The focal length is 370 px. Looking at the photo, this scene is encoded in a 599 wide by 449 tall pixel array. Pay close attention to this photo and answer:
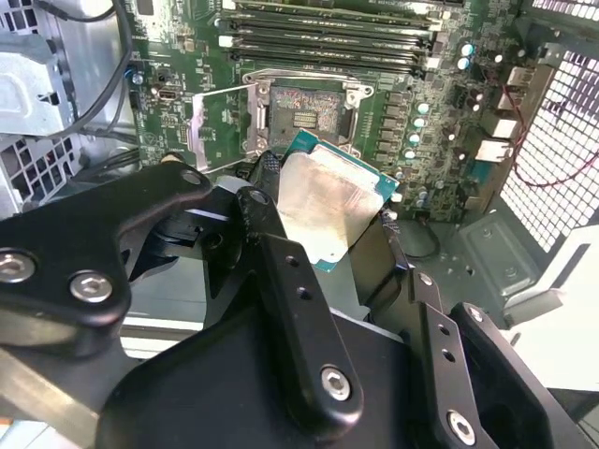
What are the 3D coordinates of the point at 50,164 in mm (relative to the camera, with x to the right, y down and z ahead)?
(-203, -48, 302)

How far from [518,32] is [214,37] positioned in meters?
0.221

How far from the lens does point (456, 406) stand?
0.070 metres

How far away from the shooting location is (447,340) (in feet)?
0.291

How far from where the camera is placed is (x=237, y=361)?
0.065m

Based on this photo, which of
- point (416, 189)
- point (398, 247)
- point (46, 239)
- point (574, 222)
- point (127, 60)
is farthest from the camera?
point (416, 189)

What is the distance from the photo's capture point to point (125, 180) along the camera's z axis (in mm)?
88

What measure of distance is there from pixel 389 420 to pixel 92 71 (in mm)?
337

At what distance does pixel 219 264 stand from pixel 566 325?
0.768 ft

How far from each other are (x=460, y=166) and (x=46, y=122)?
31.6 cm

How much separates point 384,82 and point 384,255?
200 mm

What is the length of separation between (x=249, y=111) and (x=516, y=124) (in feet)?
0.666

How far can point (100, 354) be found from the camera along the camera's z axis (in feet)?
0.197

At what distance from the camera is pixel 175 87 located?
293 millimetres

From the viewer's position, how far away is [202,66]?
28.4 centimetres

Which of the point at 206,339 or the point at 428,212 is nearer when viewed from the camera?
the point at 206,339

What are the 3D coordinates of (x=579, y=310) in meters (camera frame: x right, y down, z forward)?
(0.174, 0.054, 0.227)

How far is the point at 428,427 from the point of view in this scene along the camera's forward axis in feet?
0.212

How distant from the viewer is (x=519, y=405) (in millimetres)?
87

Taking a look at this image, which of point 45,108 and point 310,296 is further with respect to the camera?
point 45,108

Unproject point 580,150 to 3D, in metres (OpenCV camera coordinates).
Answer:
(0.169, -0.043, 0.219)

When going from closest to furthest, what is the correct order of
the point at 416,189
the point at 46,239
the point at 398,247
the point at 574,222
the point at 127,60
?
the point at 46,239, the point at 398,247, the point at 574,222, the point at 127,60, the point at 416,189
